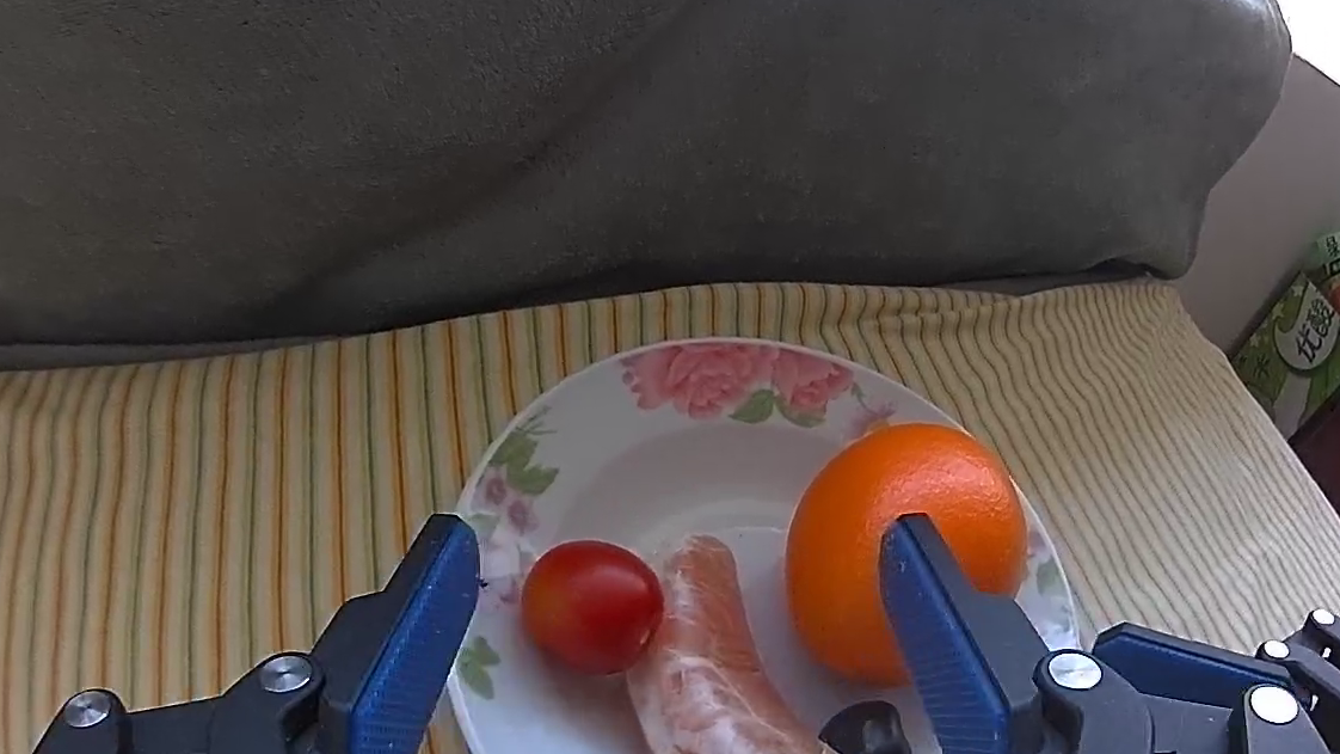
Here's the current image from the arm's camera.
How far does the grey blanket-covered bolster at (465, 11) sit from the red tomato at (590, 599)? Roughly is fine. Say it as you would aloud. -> six inches
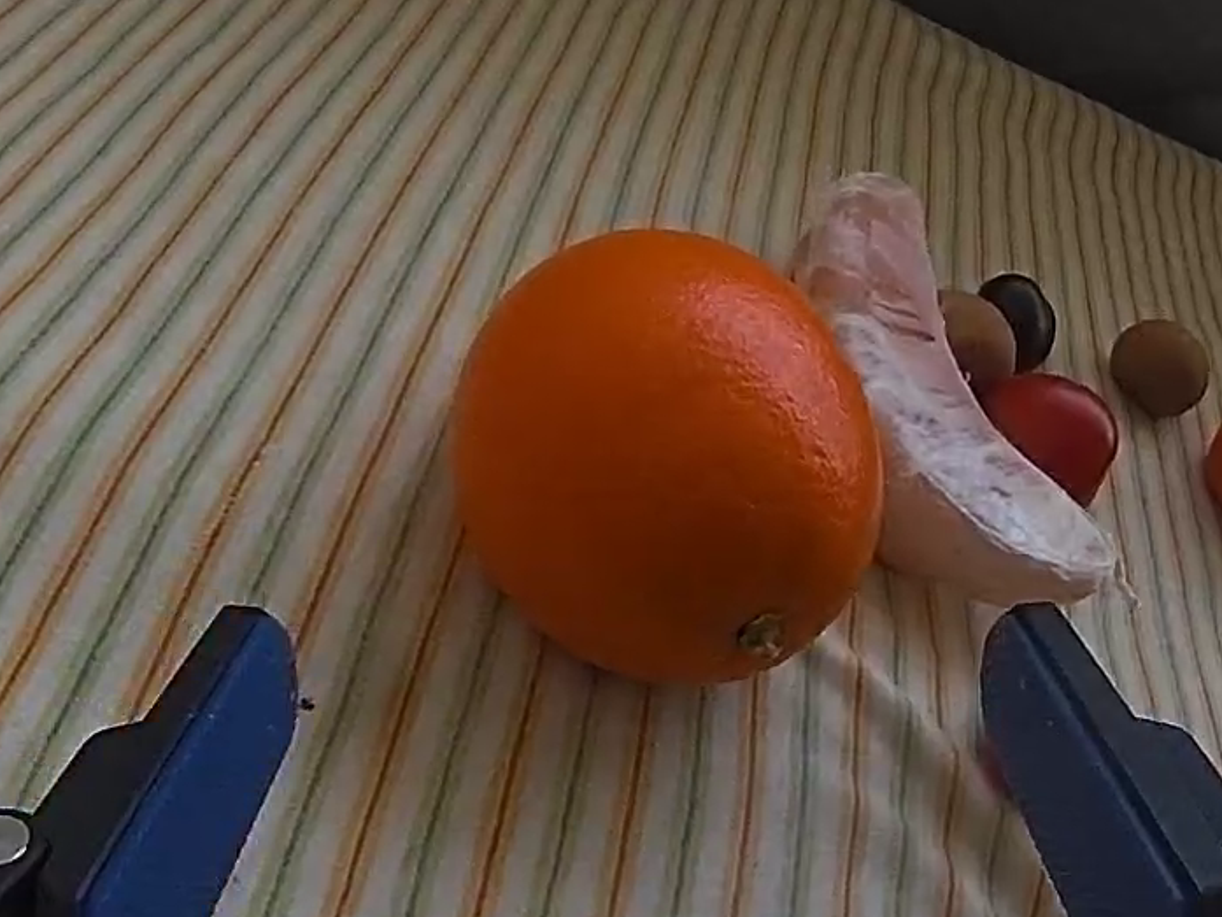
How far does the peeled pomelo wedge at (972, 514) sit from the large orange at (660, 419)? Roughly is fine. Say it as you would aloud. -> three inches
